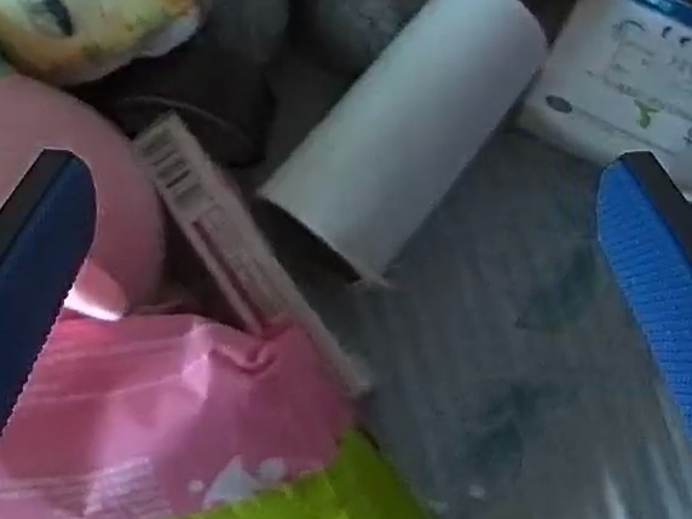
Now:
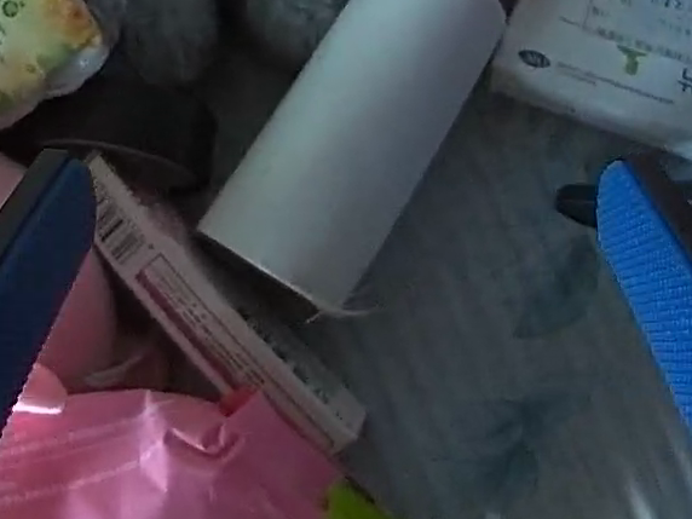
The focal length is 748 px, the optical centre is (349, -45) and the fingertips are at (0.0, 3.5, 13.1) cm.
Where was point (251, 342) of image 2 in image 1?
[288, 292]
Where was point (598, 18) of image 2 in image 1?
[619, 75]
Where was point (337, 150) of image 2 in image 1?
[390, 141]
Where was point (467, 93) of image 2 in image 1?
[503, 114]
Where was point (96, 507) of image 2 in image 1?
[134, 412]
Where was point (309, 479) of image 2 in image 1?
[327, 414]
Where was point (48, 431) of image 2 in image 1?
[98, 340]
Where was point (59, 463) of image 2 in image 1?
[105, 371]
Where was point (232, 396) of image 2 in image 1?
[268, 331]
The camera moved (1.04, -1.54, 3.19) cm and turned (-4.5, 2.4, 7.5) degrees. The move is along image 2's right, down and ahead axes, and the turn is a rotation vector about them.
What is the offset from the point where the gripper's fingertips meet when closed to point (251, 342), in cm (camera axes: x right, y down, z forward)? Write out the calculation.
Same point in image 1: (288, 292)
Lens distortion: too large to triangulate
Depth: about 16.4 cm
Right of the camera: about -2.4 cm
Down from the camera: about 9.4 cm
From the fingertips = (right, down, depth) - fingertips = (-2.4, 9.4, 16.4) - (0.0, 3.5, 13.1) = (-2.4, 5.9, 3.3) cm
Would the fingertips close on that exact spot? no
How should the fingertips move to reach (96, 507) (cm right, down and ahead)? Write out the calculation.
Same point in image 1: (134, 412)
Lens distortion: too large to triangulate
Depth: about 11.7 cm
Right of the camera: about -5.2 cm
Down from the camera: about 11.4 cm
From the fingertips = (right, down, depth) - fingertips = (-5.2, 11.4, 11.7) - (0.0, 3.5, 13.1) = (-5.2, 7.9, -1.4) cm
Would the fingertips close on that exact spot? no
